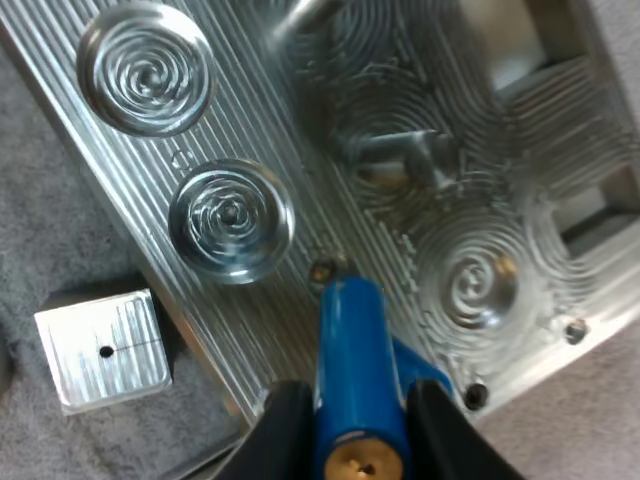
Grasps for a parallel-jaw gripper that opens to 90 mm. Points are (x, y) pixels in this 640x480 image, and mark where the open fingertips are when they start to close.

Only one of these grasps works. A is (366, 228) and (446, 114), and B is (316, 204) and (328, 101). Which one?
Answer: A

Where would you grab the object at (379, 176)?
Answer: [[383, 235], [405, 89]]

